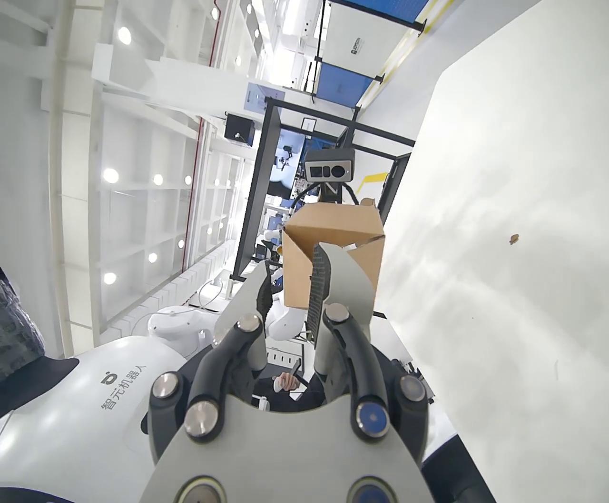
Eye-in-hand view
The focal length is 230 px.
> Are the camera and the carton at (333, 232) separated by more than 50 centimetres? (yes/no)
no
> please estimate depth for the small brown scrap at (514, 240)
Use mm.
About 271 millimetres.
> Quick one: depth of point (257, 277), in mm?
The depth is 115 millimetres.
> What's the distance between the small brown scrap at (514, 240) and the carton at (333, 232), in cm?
approx 25.2 centimetres
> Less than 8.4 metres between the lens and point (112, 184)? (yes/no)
yes
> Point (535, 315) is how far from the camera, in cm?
That's 22.5 centimetres.
